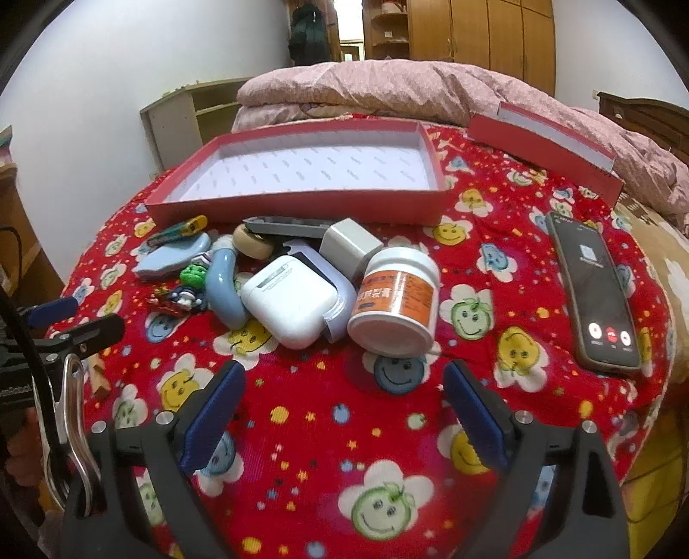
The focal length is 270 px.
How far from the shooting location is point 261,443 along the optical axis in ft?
0.355

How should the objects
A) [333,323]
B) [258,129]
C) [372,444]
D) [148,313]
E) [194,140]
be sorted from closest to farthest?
[372,444] → [333,323] → [148,313] → [258,129] → [194,140]

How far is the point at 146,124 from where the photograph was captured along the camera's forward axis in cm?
97.3

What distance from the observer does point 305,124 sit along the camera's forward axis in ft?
0.954

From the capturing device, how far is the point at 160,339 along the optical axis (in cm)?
14.7

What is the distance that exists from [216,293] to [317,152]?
9.02 inches

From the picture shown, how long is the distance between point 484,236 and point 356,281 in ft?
0.354

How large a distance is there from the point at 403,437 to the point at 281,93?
2.990 ft

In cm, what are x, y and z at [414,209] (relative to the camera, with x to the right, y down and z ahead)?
(5.0, -5.7, 18.0)

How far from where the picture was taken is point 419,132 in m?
0.274

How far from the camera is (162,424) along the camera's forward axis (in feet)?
0.204

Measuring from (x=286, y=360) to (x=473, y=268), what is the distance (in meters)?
0.131

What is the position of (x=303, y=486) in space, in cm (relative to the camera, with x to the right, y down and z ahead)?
(-1.9, 8.9, 9.4)

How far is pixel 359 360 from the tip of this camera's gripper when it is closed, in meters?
0.008

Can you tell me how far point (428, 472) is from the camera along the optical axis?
3.74 inches

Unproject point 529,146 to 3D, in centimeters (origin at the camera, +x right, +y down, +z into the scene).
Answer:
(28.0, -21.6, 28.7)

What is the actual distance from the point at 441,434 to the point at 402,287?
73 millimetres

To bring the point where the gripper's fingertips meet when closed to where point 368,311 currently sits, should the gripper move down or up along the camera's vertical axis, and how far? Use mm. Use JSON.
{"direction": "up", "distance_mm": 27}

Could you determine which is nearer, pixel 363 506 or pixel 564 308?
pixel 363 506

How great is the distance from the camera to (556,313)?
0.136m

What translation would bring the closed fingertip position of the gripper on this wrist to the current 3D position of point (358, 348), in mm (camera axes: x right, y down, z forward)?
(6, -5, 9)

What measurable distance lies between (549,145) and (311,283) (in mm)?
397

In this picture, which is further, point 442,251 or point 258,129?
point 258,129

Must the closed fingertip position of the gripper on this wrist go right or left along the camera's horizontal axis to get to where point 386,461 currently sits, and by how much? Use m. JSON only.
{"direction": "right", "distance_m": 0.018}

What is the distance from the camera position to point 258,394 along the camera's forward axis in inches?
4.89

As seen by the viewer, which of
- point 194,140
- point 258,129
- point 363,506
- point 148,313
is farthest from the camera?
point 194,140

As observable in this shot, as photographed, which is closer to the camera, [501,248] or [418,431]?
[418,431]
